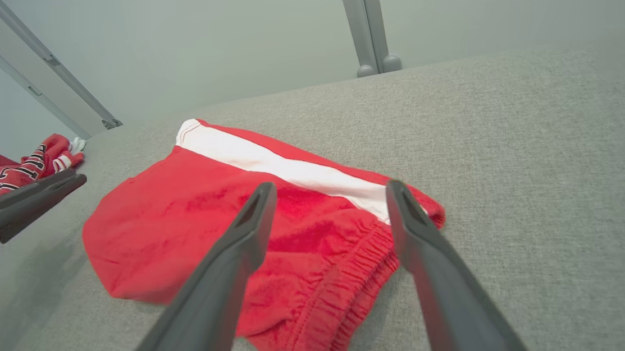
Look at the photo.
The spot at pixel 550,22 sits 46 centimetres from the camera.
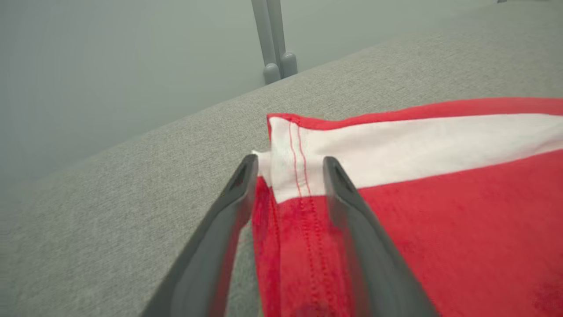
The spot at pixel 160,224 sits 12 centimetres from the camera.
